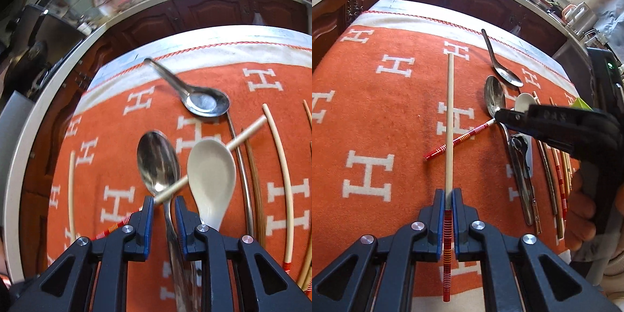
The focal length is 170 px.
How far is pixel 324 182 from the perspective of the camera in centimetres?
10.6

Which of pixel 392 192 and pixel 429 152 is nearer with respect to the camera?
pixel 392 192

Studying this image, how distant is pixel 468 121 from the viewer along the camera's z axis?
19.7 cm

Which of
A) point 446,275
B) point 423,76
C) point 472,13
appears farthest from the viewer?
point 472,13

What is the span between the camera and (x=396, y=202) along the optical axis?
0.133 metres

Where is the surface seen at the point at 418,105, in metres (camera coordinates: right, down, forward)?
(-0.054, -0.057, 0.175)

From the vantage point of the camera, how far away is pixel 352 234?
10.5 cm

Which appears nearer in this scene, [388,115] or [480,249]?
[480,249]

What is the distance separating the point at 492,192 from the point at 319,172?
17.9cm

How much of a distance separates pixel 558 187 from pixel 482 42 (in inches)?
12.22

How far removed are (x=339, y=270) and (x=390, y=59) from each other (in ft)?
0.768

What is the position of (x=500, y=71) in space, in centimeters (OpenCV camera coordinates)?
(6.0, -14.6, 26.1)

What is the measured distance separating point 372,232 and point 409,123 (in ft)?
0.375

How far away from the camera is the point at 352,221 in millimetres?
109

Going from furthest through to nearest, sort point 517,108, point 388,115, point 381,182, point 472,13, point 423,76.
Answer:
point 472,13, point 517,108, point 423,76, point 388,115, point 381,182

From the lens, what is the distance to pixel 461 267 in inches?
5.37

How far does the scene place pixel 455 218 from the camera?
0.290ft

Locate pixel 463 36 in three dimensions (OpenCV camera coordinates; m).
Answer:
(-0.002, -0.239, 0.271)

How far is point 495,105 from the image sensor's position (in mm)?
213

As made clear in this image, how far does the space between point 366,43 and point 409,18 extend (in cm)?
12.8

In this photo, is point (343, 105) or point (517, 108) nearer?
point (343, 105)

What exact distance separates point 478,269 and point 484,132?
0.518 feet

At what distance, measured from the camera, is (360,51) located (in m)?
0.163
